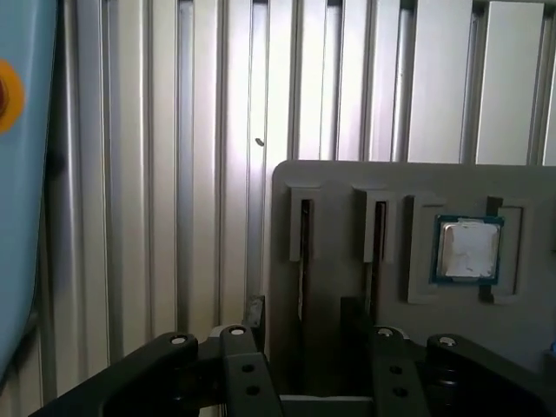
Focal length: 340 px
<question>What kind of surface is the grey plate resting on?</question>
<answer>It is resting on a ridged, silvery metal surface with long parallel grooves.</answer>
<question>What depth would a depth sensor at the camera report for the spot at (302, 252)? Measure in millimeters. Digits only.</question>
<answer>187</answer>
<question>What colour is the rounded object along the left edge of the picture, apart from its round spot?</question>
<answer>Light blue</answer>
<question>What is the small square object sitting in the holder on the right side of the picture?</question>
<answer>It is a computer processor chip with a silvery metal cap.</answer>
